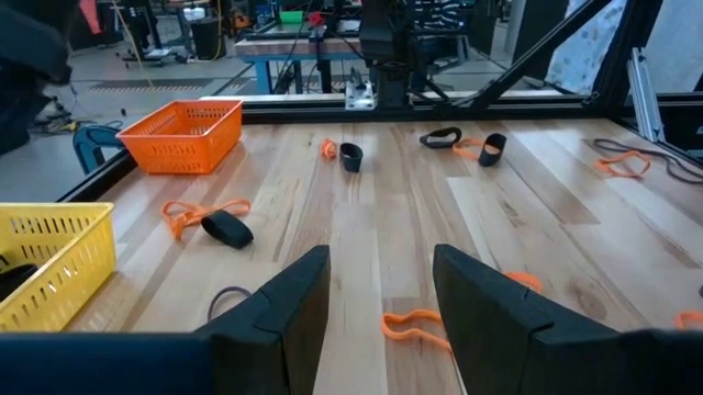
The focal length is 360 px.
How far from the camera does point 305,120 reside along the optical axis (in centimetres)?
61.1

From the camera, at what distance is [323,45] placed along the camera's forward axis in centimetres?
154.5

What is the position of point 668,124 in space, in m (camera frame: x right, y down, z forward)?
(0.531, -0.128, 0.594)

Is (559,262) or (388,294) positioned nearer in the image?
(388,294)

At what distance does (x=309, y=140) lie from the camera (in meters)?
0.543

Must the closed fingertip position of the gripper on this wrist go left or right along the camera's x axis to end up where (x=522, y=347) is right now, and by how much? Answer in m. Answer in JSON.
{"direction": "right", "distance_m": 0.019}

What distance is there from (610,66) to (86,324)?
747 mm

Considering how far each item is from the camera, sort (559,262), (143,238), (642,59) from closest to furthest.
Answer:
(559,262)
(143,238)
(642,59)

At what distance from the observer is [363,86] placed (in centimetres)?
70.4

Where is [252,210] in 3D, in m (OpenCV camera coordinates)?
(-0.109, 0.010, 0.382)

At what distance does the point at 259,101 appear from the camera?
0.666m

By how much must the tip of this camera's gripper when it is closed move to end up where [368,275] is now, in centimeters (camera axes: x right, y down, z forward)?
(0.2, 4.3, 18.1)

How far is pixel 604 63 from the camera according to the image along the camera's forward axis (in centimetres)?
58.3

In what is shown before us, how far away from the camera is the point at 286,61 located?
5.229 feet

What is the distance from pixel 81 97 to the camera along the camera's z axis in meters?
3.863

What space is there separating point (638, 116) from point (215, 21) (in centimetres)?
577.0

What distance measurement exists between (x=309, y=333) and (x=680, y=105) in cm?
76.9

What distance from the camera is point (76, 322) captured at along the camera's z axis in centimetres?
25.5

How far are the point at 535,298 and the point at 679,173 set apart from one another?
0.508 m

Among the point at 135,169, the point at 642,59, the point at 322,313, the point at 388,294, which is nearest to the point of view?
the point at 322,313

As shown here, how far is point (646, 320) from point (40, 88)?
0.417 m

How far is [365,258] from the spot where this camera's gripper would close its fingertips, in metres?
0.203

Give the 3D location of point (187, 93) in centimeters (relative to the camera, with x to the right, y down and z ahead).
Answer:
(-180.5, -115.7, 383.5)

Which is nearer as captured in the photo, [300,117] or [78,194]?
[78,194]

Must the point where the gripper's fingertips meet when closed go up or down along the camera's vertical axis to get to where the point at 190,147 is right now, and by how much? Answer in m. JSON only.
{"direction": "up", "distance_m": 0.083}

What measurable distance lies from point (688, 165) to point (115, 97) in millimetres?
4678

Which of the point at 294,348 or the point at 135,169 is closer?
the point at 294,348
